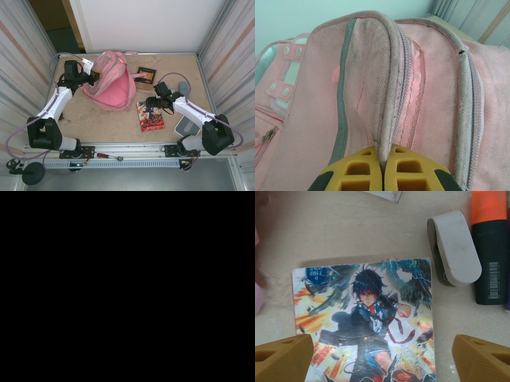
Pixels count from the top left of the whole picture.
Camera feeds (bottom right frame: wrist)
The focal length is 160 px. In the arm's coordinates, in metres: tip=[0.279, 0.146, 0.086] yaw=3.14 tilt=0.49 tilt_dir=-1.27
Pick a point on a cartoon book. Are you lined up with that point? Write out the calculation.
Cartoon book: pixel (366, 322)
Where the gripper would land: (394, 324)
Error right in the image ≈ -0.027 m
Error up in the image ≈ 0.001 m
Image right, in the arm's axes = (cos(yaw), sin(yaw)) = (cos(3.14), sin(3.14)) = (-1.000, 0.002)
Image up, in the arm's axes = (-sin(yaw), cos(yaw)) = (-0.002, -1.000)
Move = error right · image right + error up · image up = -0.027 · (-1.000, 0.002) + 0.001 · (-0.002, -1.000) = (0.027, -0.001) m
New position = tip + move = (0.279, 0.146) + (0.027, -0.001) = (0.306, 0.145) m
Length of the move = √(0.027² + (-0.001)²) = 0.027 m
Lined up (within 0.02 m)? 0.027 ≥ 0.02, so no
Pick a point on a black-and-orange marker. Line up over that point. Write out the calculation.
Black-and-orange marker: pixel (490, 250)
Where the gripper would land: (394, 324)
Error right in the image ≈ 0.085 m
Error up in the image ≈ 0.066 m
Image right, in the arm's axes = (cos(yaw), sin(yaw)) = (cos(3.14), sin(3.14)) = (-1.000, 0.002)
Image up, in the arm's axes = (-sin(yaw), cos(yaw)) = (-0.002, -1.000)
Move = error right · image right + error up · image up = 0.085 · (-1.000, 0.002) + 0.066 · (-0.002, -1.000) = (-0.085, -0.066) m
New position = tip + move = (0.279, 0.146) + (-0.085, -0.066) = (0.194, 0.080) m
Length of the move = √((-0.085)² + (-0.066)²) = 0.108 m
Already lined up (within 0.02 m)? 0.108 ≥ 0.02, so no
